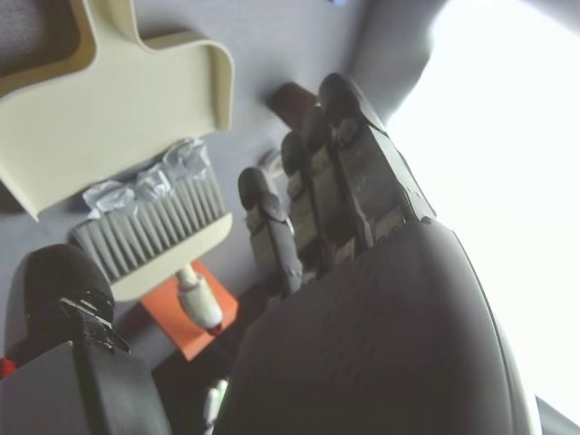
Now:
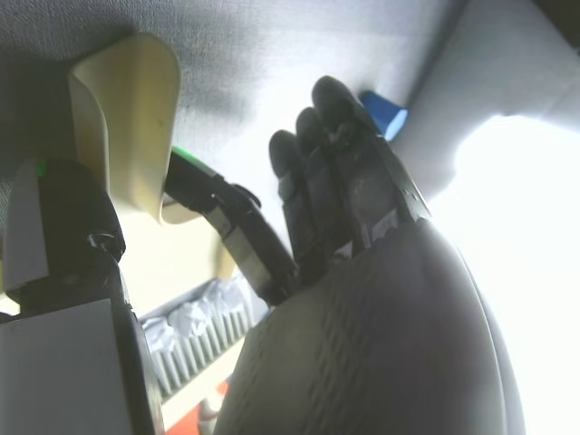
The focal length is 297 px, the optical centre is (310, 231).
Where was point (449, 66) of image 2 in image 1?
out of view
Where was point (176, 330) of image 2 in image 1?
[139, 196]
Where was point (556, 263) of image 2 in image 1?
[525, 152]
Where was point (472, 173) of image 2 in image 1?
[444, 54]
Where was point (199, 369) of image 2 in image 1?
[170, 241]
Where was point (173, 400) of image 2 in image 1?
[147, 267]
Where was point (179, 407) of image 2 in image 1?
[154, 274]
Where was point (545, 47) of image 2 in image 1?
out of view
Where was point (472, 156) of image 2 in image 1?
[444, 33]
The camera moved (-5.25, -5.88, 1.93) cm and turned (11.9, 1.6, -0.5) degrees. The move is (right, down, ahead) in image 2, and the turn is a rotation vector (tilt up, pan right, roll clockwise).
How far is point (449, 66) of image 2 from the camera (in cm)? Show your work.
In image 1: out of view, so can't triangulate
Estimated depth ≈ 34.3 cm
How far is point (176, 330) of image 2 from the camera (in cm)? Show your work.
In image 1: (139, 196)
Lens distortion: small
With the camera's turn undone = (139, 196) rotated by (-11.9, -1.6, 0.5) degrees = (128, 256)
Disparity in y = 256 - 330 = -74 px
Pixels from centre = 256 - 231 = 25 px
Depth = (focal length × move down - pixels from centre × move ahead) / disparity = (297 × (-5.88) - 25 × 1.93) / (-74) = (-1746.36 - 48.25) / (-74) = -1794.61 / (-74) = 24.3 cm
